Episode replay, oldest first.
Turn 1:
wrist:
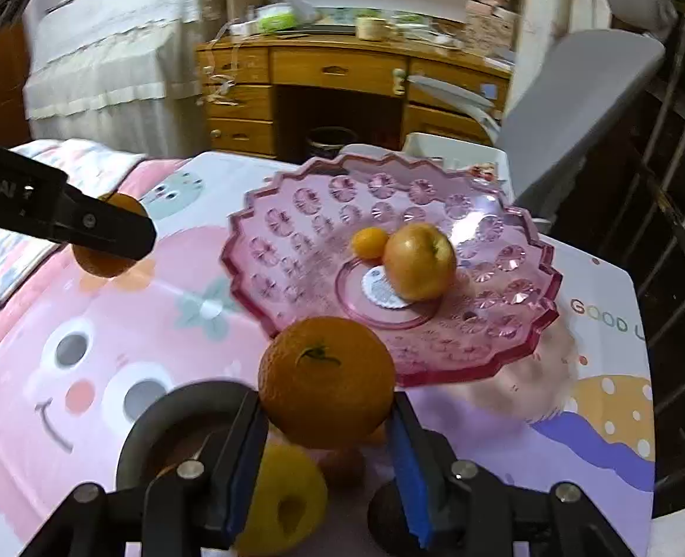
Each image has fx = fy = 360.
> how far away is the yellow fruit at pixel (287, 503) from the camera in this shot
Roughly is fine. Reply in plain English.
The depth is 15 centimetres.
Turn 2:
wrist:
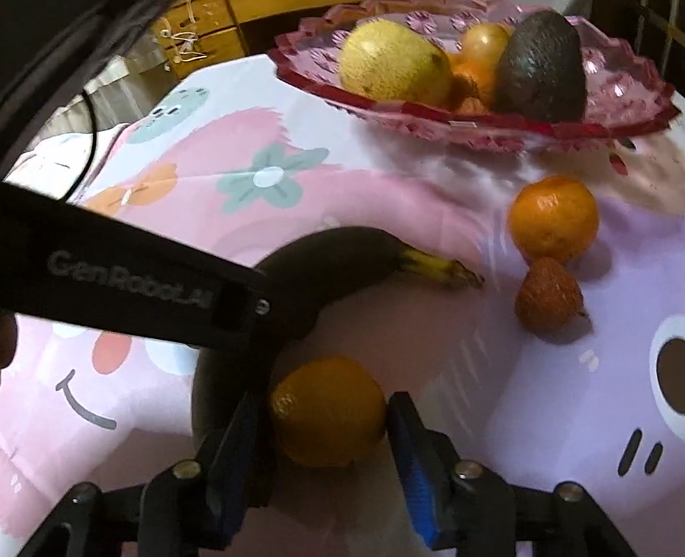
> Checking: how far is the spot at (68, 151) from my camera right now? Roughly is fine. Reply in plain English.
Its depth is about 67 centimetres.
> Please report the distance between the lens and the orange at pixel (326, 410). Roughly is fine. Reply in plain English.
Around 10 centimetres.
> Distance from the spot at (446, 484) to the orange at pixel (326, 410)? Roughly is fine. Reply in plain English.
It's about 4 centimetres.
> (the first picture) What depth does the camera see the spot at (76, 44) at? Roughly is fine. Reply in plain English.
121 centimetres or so.
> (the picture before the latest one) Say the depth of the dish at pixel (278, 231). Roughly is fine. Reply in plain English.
32 centimetres from the camera.
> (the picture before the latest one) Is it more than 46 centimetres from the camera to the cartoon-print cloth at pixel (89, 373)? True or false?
False.
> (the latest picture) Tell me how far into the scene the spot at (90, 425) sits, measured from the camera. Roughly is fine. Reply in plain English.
Roughly 15 centimetres from the viewpoint.
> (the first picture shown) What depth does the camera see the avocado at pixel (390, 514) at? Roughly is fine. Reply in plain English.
16 centimetres from the camera.
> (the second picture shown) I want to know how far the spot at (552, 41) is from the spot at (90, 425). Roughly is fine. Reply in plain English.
Looks like 32 centimetres.
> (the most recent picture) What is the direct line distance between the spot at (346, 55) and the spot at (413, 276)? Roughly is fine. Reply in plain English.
Estimated: 13 centimetres.
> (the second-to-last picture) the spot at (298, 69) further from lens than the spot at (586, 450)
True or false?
True.
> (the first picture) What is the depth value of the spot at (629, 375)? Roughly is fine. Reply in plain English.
It's about 26 centimetres away.
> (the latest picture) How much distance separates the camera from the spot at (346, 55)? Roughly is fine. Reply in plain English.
18 centimetres from the camera.
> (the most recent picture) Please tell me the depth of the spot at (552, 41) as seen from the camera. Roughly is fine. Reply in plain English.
Approximately 13 centimetres.
